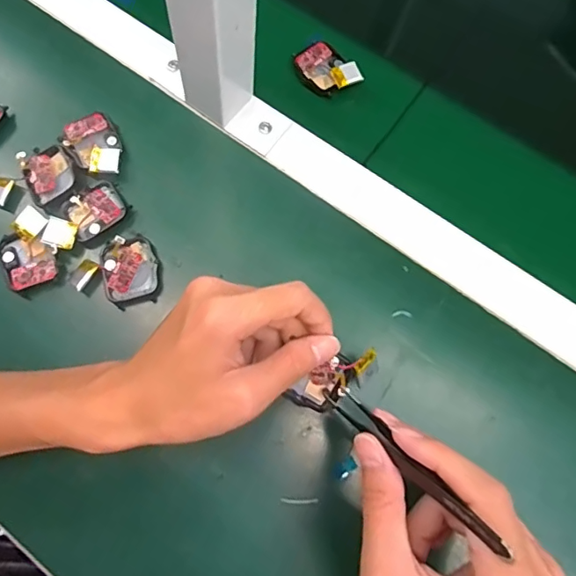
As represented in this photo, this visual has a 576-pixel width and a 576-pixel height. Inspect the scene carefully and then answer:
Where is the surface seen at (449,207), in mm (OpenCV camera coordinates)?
(127, -67, 402)

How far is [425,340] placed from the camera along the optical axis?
1.182ft

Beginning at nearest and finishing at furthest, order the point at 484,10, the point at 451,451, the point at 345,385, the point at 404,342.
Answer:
the point at 451,451 → the point at 345,385 → the point at 404,342 → the point at 484,10

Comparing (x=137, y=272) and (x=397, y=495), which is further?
(x=137, y=272)

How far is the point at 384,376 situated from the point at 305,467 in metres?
0.079

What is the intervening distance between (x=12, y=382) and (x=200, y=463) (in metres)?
0.127

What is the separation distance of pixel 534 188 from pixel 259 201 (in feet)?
0.680

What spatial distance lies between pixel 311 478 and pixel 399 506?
0.272 ft

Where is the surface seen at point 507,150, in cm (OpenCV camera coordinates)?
(16.8, -10.9, 38.7)

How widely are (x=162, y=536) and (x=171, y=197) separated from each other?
226mm

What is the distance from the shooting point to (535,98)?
37.11 inches

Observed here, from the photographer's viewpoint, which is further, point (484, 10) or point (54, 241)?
point (484, 10)

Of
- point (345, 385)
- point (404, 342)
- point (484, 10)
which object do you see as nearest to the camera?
point (345, 385)

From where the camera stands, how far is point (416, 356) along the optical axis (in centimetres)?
35.9

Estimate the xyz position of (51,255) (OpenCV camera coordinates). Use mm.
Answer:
(-165, -24, 334)

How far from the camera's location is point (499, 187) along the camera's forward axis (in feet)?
1.284

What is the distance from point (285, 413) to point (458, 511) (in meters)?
0.125

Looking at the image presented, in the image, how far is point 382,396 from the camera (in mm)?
352

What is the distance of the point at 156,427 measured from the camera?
27.1 cm

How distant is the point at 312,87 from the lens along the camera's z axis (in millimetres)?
389

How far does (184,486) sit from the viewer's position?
333 mm

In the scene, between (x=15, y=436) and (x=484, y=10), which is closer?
(x=15, y=436)

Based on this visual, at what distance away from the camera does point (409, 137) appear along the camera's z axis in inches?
15.51
